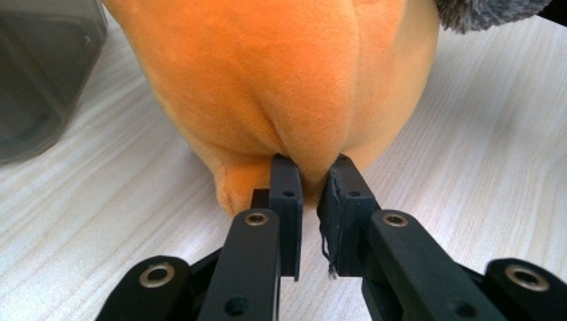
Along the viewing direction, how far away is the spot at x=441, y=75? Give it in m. 0.214 m
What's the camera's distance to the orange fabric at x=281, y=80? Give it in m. 0.080 m
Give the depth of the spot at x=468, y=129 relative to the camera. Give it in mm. 188 mm
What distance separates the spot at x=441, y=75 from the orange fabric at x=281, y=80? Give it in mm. 183 mm
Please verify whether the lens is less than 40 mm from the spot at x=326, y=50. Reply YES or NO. NO
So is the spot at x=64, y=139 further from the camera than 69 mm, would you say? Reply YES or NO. YES
